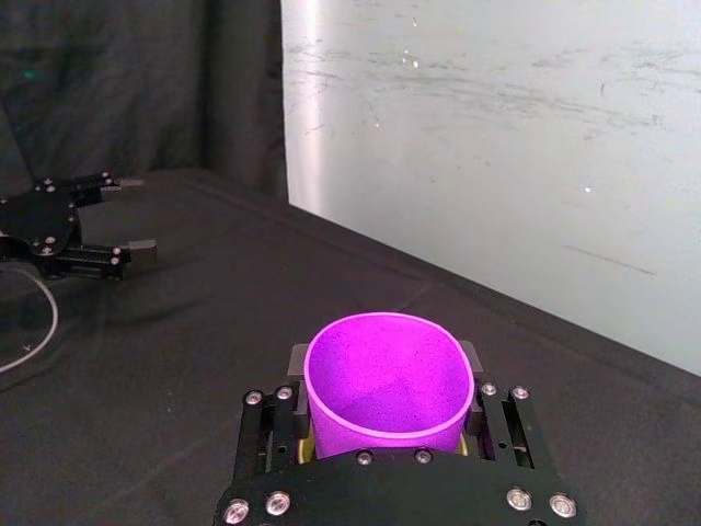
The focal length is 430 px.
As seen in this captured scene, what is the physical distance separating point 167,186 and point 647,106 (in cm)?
68.7

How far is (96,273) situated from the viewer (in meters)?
0.306

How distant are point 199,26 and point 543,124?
1.892 ft

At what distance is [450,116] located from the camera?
700mm

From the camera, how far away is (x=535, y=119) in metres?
0.604

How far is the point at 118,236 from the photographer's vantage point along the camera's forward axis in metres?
0.540

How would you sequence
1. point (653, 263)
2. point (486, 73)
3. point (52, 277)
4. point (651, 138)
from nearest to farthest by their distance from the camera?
1. point (52, 277)
2. point (651, 138)
3. point (653, 263)
4. point (486, 73)

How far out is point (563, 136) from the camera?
58.5cm

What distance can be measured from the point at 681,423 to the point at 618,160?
371 millimetres

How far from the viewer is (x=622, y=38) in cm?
50.0

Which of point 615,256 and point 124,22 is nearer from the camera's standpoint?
point 615,256

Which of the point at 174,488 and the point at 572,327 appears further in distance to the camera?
the point at 572,327

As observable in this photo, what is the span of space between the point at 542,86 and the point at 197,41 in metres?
0.560

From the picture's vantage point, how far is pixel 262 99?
2.728 ft

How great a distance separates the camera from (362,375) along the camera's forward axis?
187 millimetres

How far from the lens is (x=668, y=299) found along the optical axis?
55.8 centimetres

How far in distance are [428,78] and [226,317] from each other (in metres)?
0.531

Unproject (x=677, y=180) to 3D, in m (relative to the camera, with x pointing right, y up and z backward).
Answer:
(0.384, 0.107, -0.508)

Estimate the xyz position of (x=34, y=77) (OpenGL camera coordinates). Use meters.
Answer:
(-0.457, 0.275, -0.610)

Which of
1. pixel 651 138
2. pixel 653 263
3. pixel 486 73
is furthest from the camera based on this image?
pixel 486 73

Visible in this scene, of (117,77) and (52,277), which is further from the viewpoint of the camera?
(117,77)

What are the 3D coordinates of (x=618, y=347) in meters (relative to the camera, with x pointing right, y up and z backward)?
(0.220, -0.065, -0.358)

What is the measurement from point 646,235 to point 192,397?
0.567 m
